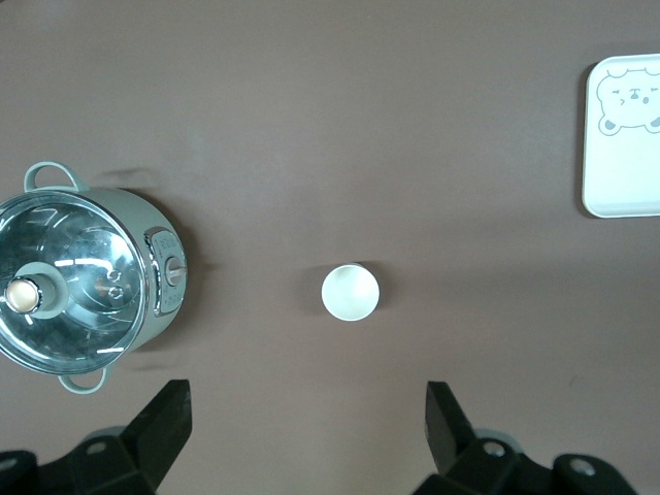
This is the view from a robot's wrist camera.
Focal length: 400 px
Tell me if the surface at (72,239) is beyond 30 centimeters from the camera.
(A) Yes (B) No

(A) Yes

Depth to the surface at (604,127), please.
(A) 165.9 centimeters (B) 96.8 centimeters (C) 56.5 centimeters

(C) 56.5 centimeters

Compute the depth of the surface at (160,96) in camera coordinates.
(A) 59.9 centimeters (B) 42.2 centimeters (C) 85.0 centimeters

(A) 59.9 centimeters

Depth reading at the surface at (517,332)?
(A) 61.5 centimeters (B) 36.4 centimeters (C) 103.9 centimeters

(A) 61.5 centimeters

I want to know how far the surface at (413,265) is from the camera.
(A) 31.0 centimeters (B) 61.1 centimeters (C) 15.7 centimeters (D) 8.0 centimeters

(B) 61.1 centimeters

